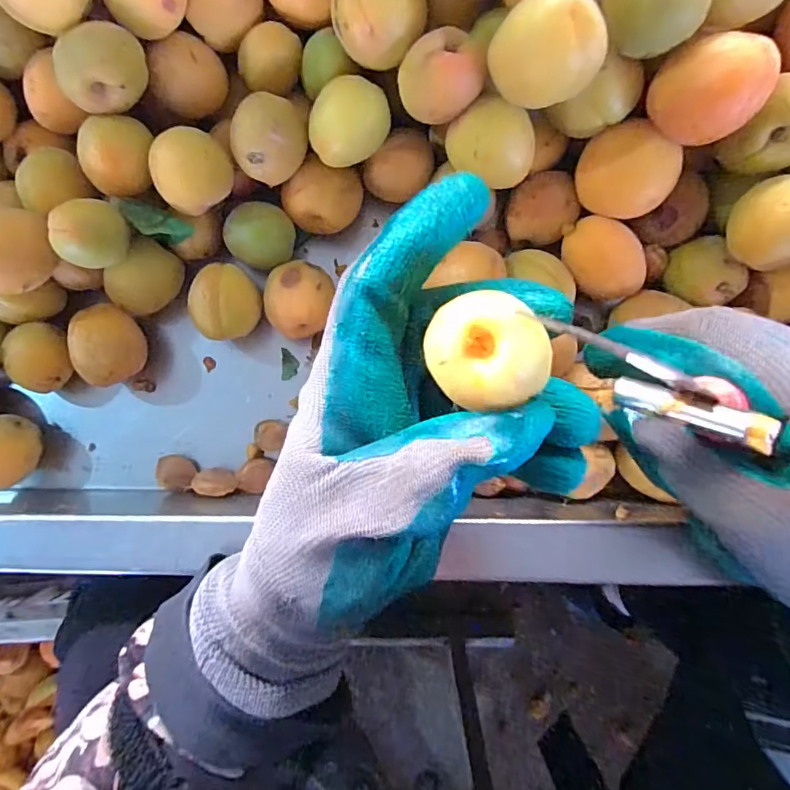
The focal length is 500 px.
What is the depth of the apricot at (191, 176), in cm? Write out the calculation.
Opposite edges: (190, 126), (190, 216)
True size ~ 4.7 cm
Size in the image = 216 - 126 = 90 px
Depth = focal length * true size / size in the image = 500 * 4.7 / 90 = 26.1 cm
